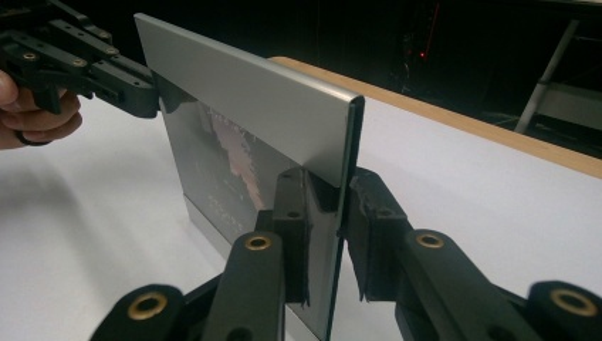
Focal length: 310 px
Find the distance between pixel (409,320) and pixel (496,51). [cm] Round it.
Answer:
180 cm
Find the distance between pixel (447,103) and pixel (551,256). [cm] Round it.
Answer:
167 cm
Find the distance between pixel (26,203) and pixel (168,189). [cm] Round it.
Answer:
12 cm
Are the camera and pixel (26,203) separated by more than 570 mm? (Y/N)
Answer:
N
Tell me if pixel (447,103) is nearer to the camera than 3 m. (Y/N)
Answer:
Y
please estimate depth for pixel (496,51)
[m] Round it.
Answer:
1.49 m
